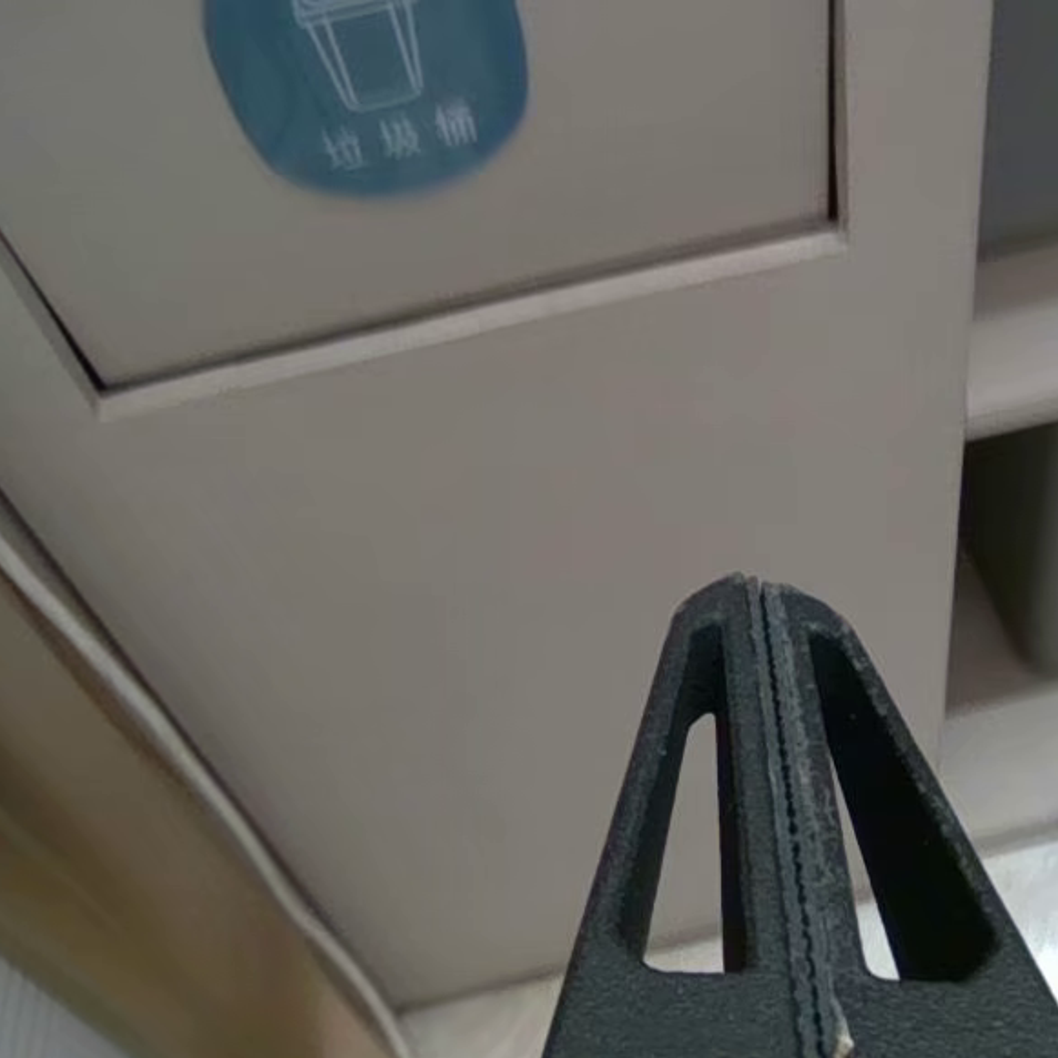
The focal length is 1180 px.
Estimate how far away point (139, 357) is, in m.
0.455
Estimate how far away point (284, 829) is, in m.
0.697
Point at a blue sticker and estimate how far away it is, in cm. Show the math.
Position in the image: (374, 84)
Edge pixels: (228, 98), (525, 98)
Size in the image = 525 - 228 = 297 px
Actual size ~ 9.7 cm
Depth = focal length * actual size / size in the image = 1180 * 9.7 / 297 = 38.5 cm
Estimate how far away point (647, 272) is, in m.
0.463
